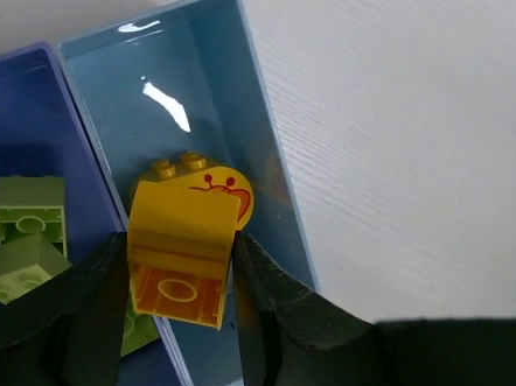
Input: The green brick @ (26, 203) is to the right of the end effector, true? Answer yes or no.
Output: No
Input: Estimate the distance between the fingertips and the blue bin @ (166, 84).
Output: 12.1 cm
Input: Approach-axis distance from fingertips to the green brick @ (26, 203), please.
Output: 4.4 cm
